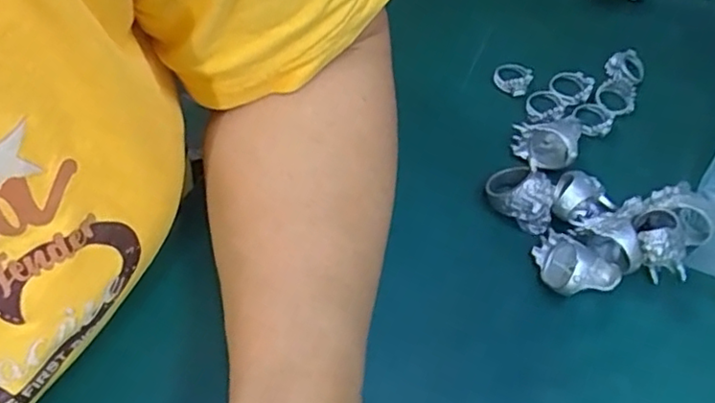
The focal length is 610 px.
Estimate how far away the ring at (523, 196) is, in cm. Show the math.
Edges: (484, 189), (553, 189)
Actual span ≈ 3.5 cm
Span in the image = 553 - 484 = 69 px
Distance = focal length × actual span / span in the image = 610 × 3.5 / 69 = 30.9 cm
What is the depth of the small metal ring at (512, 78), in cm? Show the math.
Edges: (492, 78), (533, 78)
Actual span ≈ 2.4 cm
Span in the image = 533 - 492 = 41 px
Distance = focal length × actual span / span in the image = 610 × 2.4 / 41 = 35.7 cm
